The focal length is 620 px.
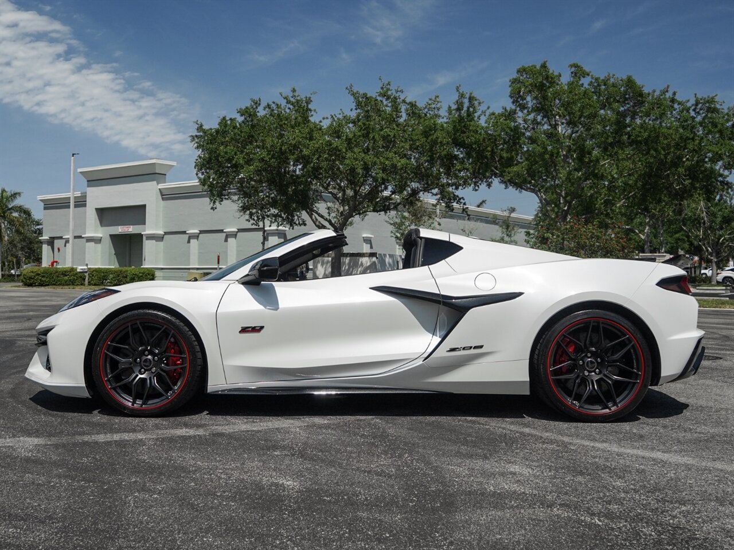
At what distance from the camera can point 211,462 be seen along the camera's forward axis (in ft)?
10.7

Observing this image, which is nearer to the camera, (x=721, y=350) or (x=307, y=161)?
(x=721, y=350)

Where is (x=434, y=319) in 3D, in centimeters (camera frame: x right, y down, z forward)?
(46, 30, 421)

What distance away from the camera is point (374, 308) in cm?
418

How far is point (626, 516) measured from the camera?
2596 mm

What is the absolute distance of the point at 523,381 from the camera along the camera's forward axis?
417 centimetres

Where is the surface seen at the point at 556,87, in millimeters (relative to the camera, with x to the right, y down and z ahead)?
(8363, -8262, 27266)

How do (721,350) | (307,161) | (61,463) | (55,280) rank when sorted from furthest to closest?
(55,280) → (307,161) → (721,350) → (61,463)

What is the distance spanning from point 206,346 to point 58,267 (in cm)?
3984

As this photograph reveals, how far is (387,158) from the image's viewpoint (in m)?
23.8

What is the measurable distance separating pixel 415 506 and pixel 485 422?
1.63m

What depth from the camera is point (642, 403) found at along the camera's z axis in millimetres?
4812

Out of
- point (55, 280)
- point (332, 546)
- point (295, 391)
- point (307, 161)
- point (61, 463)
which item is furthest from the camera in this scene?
point (55, 280)

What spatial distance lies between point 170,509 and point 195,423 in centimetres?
151

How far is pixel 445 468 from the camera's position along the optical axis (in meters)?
3.19

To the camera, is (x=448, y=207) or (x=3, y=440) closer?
(x=3, y=440)

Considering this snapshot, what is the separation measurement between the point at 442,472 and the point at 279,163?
22183 millimetres

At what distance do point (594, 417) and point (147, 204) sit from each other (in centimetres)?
4528

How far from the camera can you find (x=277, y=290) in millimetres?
4262

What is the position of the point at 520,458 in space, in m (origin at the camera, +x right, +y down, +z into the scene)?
(0.84, 1.01, 3.38)

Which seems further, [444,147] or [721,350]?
[444,147]

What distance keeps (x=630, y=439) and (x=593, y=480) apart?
0.90 m

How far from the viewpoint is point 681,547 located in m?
2.29
